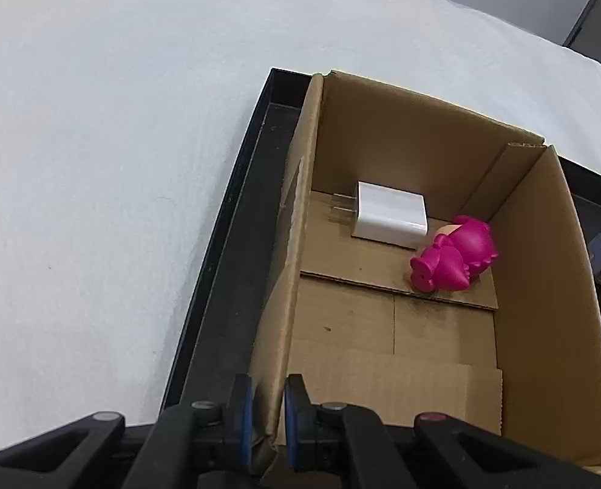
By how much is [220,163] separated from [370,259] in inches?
4.71

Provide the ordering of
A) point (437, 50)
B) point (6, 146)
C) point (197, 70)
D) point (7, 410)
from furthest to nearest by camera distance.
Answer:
point (437, 50), point (197, 70), point (6, 146), point (7, 410)

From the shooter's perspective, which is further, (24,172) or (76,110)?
(76,110)

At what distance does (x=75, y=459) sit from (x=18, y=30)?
46.5 cm

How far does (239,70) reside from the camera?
0.36 metres

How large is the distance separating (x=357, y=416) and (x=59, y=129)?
1.004 feet

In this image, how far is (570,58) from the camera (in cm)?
52.3

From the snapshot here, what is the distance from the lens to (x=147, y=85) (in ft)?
1.10

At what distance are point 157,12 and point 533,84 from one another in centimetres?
41.5

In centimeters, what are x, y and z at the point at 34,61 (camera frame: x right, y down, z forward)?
(-23.8, -17.3, 33.9)

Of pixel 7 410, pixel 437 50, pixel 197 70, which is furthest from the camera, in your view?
pixel 437 50

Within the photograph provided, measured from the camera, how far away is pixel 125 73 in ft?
1.12

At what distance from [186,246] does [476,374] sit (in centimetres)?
18.7

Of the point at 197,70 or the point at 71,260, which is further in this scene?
the point at 197,70

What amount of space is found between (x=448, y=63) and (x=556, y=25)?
1281 mm

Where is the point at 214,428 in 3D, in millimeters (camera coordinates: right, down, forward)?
(-20, 43, 99)

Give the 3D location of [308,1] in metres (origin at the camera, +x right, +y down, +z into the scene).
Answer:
(0.012, -0.268, 0.451)

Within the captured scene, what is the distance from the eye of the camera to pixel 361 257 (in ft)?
0.89

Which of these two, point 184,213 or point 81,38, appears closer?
point 184,213

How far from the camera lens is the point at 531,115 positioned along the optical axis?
41.7cm

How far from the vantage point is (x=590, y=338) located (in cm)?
18.2

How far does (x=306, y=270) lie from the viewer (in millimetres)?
258

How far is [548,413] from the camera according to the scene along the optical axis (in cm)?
19.8
